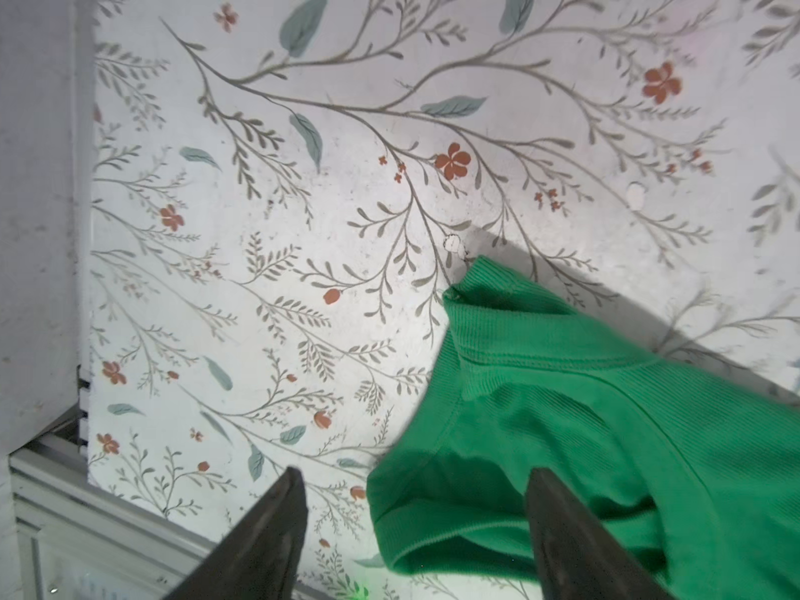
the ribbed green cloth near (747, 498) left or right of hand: Right
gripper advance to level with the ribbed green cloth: 46 millimeters
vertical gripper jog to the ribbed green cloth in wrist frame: Down 73 millimeters
